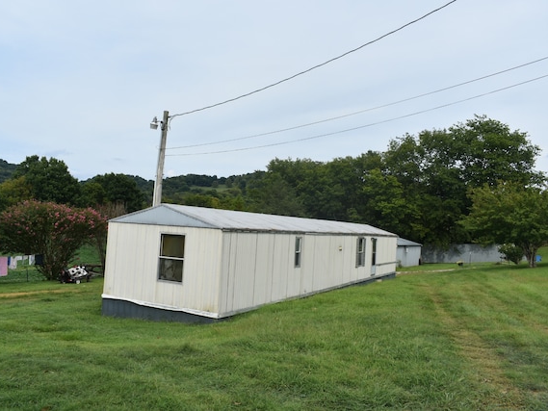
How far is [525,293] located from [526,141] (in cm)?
3124

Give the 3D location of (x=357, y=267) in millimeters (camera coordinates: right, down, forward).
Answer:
(3150, 2320, 17472)

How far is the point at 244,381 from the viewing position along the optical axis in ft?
16.3

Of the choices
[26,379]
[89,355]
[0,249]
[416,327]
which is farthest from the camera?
[0,249]

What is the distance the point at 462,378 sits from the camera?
205 inches

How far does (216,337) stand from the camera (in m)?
7.49

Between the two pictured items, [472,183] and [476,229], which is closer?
[476,229]

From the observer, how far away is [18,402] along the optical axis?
13.8 ft

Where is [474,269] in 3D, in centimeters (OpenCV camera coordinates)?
(1128, 358, 2629)

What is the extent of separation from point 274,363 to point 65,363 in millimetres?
2465

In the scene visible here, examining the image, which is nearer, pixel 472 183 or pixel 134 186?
pixel 472 183

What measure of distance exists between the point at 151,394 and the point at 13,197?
44499 millimetres

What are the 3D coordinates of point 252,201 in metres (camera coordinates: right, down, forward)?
(-2.50, -0.45, 54.43)

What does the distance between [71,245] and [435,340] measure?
19.5 m

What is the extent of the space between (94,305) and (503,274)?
53.5 ft

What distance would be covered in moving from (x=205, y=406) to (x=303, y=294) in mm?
8870

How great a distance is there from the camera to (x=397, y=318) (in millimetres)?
8610

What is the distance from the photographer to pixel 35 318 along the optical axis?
10092mm

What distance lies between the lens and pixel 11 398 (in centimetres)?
427

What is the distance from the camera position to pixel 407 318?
28.7 ft

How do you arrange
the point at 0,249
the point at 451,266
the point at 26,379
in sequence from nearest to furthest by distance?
the point at 26,379, the point at 0,249, the point at 451,266

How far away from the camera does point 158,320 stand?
10.5m
